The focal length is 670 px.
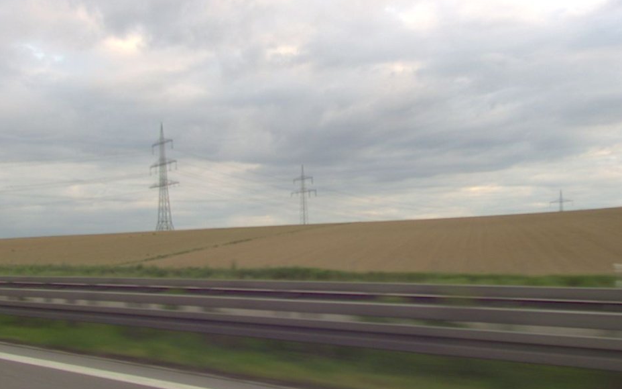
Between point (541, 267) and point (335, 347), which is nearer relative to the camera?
point (335, 347)

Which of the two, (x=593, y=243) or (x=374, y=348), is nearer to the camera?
(x=374, y=348)

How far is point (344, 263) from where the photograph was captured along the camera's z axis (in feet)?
206

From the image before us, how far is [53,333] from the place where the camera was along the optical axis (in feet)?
40.0

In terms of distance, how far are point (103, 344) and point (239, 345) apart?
8.03ft

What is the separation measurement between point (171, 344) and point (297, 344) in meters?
2.17

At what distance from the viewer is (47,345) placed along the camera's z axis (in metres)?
11.2

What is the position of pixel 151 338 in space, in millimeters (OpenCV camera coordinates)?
(-2722, 2387, 11142)

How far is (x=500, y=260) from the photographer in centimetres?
5406

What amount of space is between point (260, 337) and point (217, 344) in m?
1.50

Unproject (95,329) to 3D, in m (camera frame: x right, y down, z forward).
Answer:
(-4.06, 2.47, 12.22)

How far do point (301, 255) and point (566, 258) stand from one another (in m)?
32.4

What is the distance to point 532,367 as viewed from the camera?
7351 mm

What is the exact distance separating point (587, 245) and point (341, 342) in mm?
57681

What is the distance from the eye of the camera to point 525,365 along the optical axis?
7.47 meters

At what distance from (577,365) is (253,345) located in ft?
14.8

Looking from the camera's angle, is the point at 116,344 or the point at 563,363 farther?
the point at 116,344

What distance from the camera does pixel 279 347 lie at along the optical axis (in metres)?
9.55

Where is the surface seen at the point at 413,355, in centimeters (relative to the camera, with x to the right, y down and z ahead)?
(127, 196, 831)

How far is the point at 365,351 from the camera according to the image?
864 cm

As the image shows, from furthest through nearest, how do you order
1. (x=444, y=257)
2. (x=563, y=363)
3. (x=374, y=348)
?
1. (x=444, y=257)
2. (x=374, y=348)
3. (x=563, y=363)

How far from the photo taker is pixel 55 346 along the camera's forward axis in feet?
36.1

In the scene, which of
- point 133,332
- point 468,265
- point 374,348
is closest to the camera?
point 374,348
